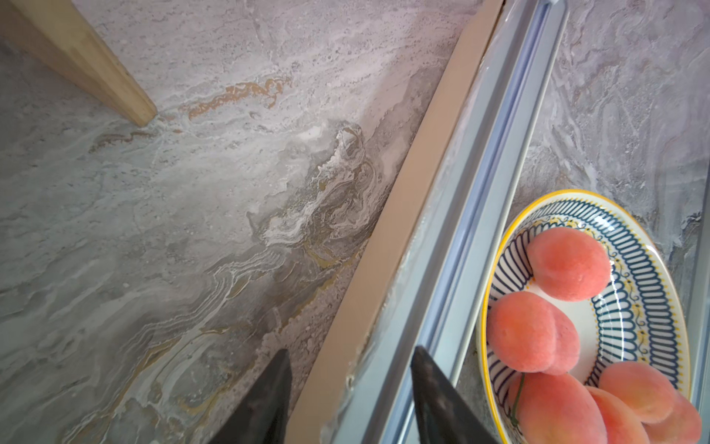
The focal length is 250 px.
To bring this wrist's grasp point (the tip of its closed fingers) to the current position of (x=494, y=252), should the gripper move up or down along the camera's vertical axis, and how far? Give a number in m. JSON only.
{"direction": "up", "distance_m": 0.033}

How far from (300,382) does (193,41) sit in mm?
216

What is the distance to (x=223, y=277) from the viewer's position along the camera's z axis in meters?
0.150

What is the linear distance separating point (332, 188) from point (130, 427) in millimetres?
166

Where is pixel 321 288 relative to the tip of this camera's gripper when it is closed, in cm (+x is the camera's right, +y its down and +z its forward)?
(-2.1, -0.7, 7.0)

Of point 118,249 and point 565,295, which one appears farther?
point 565,295

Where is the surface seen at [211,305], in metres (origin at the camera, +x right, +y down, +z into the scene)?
(-0.083, 0.048, 0.147)

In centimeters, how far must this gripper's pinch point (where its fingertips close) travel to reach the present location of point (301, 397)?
7.8

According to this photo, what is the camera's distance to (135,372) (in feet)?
0.435

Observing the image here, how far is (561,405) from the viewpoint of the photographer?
14.9 centimetres

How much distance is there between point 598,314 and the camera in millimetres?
221

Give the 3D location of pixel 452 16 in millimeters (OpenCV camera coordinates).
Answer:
(93, -175, 231)

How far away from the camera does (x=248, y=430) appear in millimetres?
60

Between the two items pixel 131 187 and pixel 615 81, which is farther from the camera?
pixel 615 81

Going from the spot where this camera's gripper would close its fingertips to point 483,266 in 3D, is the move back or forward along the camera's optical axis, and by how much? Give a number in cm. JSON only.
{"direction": "forward", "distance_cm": 3.3}

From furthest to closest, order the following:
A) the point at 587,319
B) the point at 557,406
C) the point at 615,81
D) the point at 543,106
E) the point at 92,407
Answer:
1. the point at 615,81
2. the point at 543,106
3. the point at 587,319
4. the point at 557,406
5. the point at 92,407

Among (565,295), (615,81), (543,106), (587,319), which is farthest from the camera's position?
(615,81)

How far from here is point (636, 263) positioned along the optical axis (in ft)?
0.715

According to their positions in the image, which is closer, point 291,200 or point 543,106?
point 291,200

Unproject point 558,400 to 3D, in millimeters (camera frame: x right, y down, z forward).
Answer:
(125, 104, 151)

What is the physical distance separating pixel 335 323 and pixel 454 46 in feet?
0.798

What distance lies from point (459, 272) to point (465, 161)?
0.056m

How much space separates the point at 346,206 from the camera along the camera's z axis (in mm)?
178

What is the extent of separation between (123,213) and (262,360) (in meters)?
0.112

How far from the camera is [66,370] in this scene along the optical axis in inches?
4.93

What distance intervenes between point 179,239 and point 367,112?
15.1cm

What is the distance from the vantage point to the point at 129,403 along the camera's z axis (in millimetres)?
130
